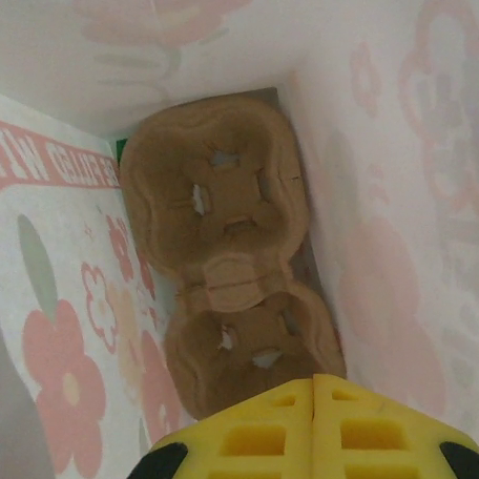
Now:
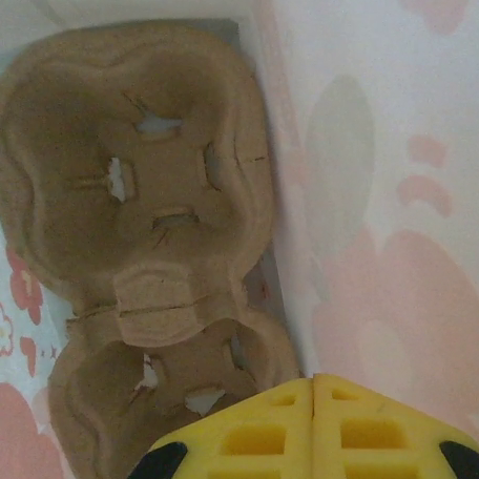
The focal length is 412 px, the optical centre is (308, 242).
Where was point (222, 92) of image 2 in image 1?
[268, 135]
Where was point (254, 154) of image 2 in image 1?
[292, 175]
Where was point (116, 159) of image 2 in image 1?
[196, 185]
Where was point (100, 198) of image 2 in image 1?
[188, 213]
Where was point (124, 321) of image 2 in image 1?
[212, 294]
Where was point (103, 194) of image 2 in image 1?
[190, 210]
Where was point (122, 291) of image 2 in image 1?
[209, 274]
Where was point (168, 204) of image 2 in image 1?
[234, 214]
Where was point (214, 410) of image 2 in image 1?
[275, 367]
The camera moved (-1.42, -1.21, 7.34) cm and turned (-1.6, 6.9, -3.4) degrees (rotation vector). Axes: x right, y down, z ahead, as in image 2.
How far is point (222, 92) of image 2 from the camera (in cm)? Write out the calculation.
Match in image 1: (268, 135)
Lens distortion: small
With the camera's turn undone = (268, 135) rotated by (1.6, -6.9, 3.4) degrees = (224, 117)
Parallax in y = 117 - 92 = 25 px
Pixels from centre = 117 - 242 = -125 px
Depth = (focal length * move down - pixels from centre * move ahead) / parallax = (412 * (-1.21) - (-125) * 7.34) / 25 = (-498.52 - (-917.5)) / 25 = 418.98 / 25 = 16.8 cm
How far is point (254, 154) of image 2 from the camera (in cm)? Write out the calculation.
Match in image 1: (292, 175)
Lens distortion: small
With the camera's turn undone = (292, 175) rotated by (1.6, -6.9, 3.4) degrees = (246, 160)
Parallax in x = 246 - 254 = -8 px, too small to triangulate
Depth ≈ 16.3 cm
